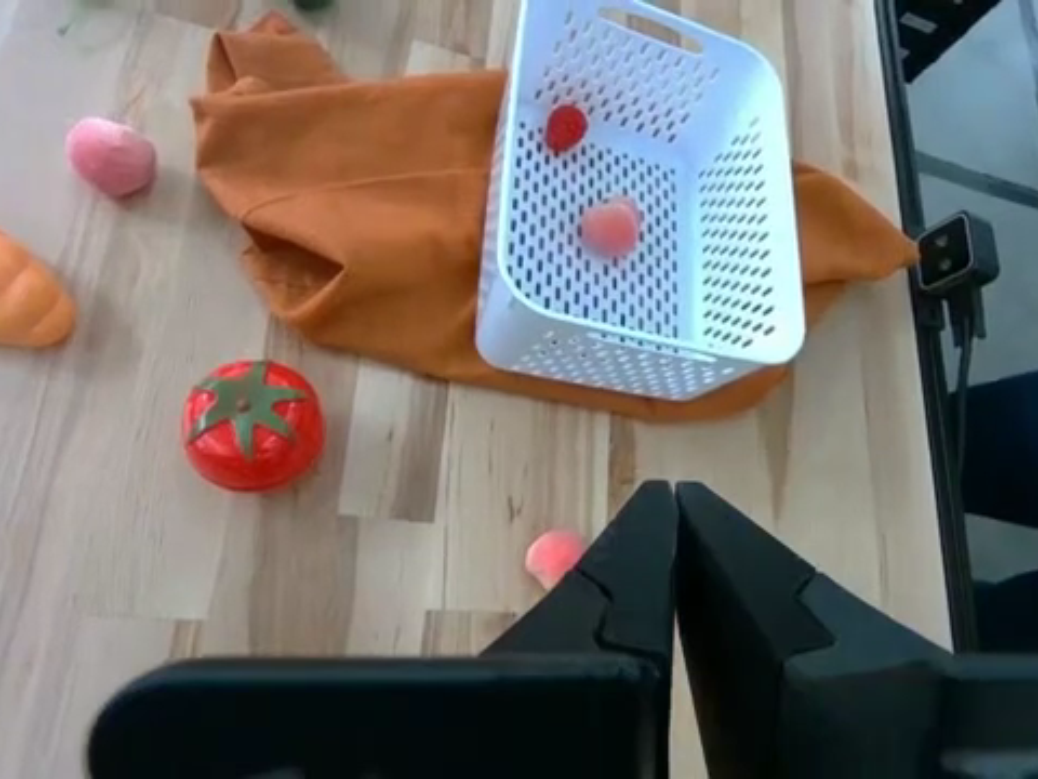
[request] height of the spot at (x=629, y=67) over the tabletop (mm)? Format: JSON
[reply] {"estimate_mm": 53}
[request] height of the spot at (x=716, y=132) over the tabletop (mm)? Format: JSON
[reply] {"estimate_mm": 41}
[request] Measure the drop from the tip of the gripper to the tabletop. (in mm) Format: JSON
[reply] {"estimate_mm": 250}
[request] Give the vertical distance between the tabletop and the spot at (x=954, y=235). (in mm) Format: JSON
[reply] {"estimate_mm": 46}
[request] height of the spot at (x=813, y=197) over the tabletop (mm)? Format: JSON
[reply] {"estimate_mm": 34}
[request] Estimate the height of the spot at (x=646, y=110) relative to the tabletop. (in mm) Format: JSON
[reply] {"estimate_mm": 29}
